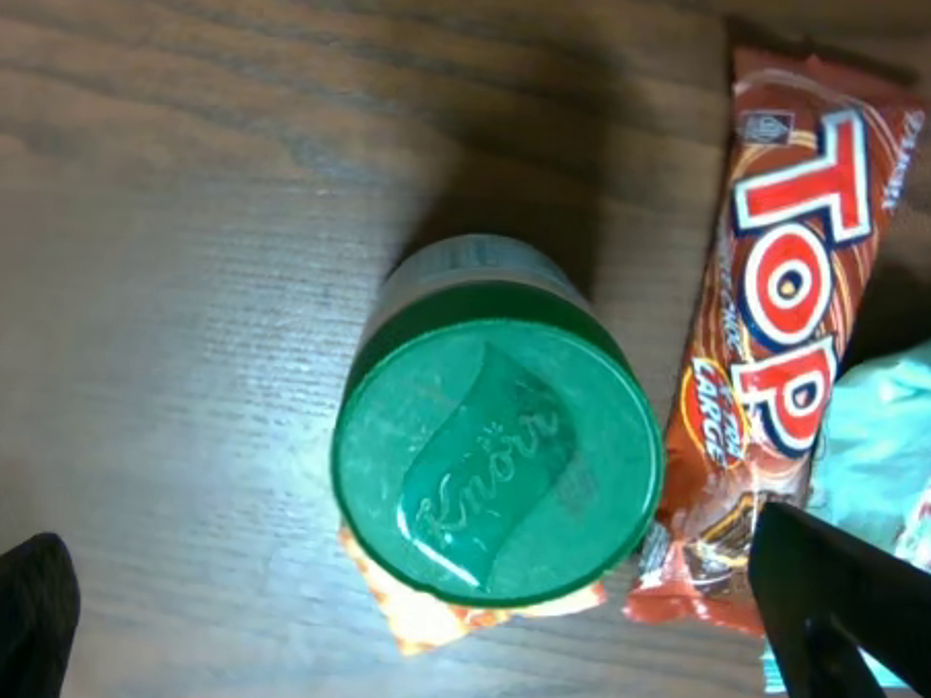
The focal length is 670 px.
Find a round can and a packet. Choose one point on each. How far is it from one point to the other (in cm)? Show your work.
Round can: at (499, 441), depth: about 12.8 cm
Packet: at (829, 122), depth: about 16.4 cm
Gap in the image plane: about 11.4 cm
Depth gap = 16.4 - 12.8 = 3.6 cm
Total distance = sqrt(gap in the image plane^2 + depth gap^2) = sqrt(11.4^2 + 3.6^2) = 12.0 cm
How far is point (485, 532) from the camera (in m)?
0.133
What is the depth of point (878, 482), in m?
0.186
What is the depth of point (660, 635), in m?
0.242
